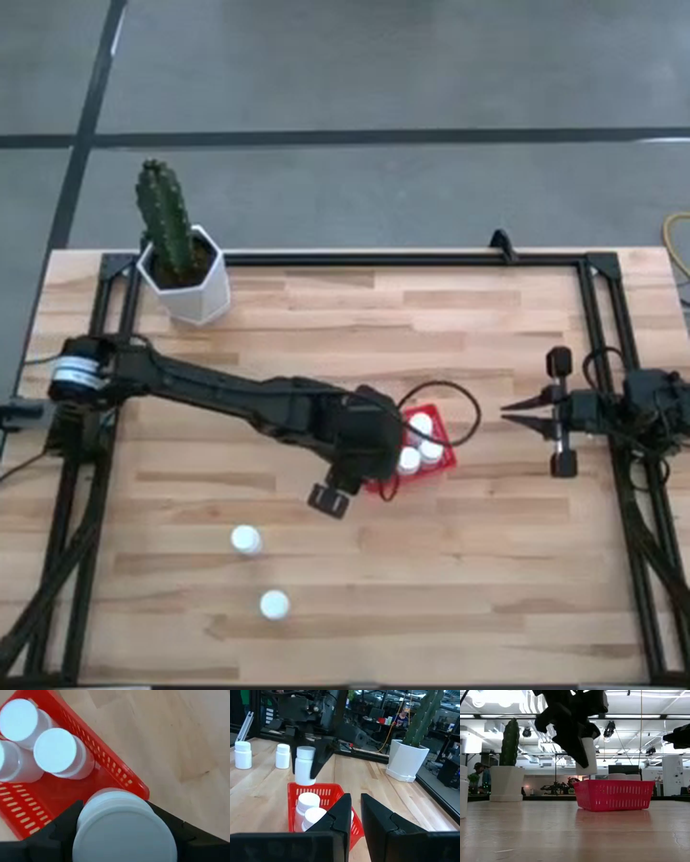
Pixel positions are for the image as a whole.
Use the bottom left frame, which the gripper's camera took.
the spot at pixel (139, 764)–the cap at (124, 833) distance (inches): 6
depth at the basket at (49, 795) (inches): 8
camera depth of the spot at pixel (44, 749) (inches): 5
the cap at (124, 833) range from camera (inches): 2
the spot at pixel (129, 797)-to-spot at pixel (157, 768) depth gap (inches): 5
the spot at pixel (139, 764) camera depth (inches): 8
